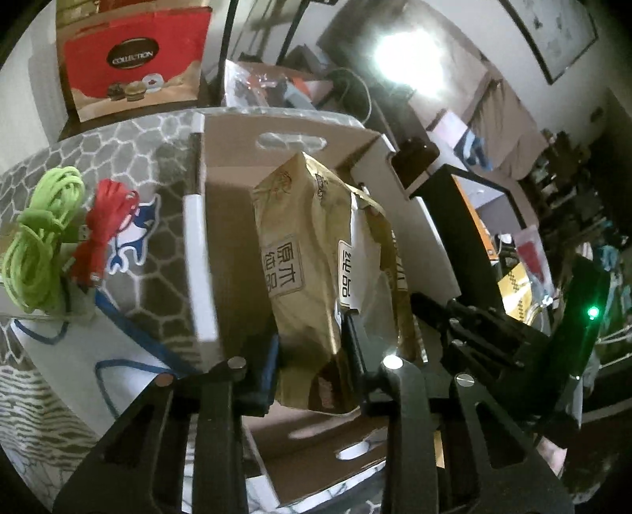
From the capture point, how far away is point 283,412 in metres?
0.148

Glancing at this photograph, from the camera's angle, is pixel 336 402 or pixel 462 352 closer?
pixel 336 402

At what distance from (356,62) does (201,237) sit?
2.528ft

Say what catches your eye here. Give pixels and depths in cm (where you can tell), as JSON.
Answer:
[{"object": "red carton", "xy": [134, 59]}, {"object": "green cord", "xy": [40, 241]}, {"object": "patterned blanket", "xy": [130, 158], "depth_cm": 17.2}, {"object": "red cord", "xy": [107, 225]}, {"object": "gold pack", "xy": [304, 253], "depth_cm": 10.4}, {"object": "open box", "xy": [233, 222], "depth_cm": 18.8}]

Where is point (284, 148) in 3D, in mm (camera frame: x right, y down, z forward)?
(-28, -101, 215)

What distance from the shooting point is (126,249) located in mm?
148

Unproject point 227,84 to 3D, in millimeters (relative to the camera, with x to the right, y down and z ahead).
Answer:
(-202, -402, 446)

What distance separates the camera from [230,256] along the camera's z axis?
17.6 cm

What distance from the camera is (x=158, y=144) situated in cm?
18.9

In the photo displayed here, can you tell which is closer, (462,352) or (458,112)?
(462,352)

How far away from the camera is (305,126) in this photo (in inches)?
7.61

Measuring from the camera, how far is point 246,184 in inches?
8.15

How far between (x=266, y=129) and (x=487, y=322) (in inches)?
9.88

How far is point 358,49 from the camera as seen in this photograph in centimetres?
57.6

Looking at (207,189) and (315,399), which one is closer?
(315,399)

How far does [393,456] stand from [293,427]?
134 millimetres

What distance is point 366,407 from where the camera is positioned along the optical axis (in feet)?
0.208

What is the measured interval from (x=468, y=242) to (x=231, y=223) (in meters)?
0.275
